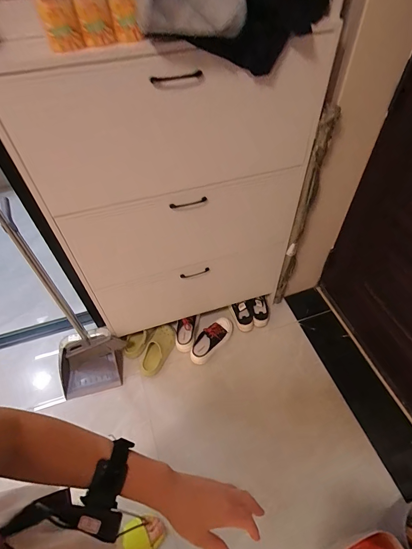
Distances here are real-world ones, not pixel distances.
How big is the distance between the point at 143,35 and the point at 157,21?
4.5 cm

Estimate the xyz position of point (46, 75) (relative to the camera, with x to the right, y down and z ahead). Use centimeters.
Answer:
(-32.9, -41.0, 64.5)

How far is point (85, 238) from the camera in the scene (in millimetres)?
956

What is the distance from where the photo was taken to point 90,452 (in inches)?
14.18

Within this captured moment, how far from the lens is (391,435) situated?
1280 millimetres

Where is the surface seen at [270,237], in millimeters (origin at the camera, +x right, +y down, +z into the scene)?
(240, -138, 1147)

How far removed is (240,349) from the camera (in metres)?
1.431

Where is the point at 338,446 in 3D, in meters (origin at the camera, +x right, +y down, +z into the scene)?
(0.504, 0.655, 1.168)

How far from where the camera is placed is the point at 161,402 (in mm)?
1289

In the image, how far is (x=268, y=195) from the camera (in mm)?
1001

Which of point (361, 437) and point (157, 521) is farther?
point (361, 437)

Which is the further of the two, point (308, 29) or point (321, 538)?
point (321, 538)

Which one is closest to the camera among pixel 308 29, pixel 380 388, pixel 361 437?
pixel 308 29

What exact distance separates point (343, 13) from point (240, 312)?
1.110m

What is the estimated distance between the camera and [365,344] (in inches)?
54.91

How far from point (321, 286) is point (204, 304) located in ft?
2.029

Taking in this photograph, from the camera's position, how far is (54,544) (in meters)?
0.415

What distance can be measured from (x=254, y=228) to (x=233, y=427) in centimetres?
78.5

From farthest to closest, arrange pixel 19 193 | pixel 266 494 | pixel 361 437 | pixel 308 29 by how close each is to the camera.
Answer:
pixel 361 437
pixel 266 494
pixel 19 193
pixel 308 29

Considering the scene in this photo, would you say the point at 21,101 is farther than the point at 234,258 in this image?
No

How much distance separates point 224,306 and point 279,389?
437 mm

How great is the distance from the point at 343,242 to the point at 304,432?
80.2cm

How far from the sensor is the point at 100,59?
2.050 ft
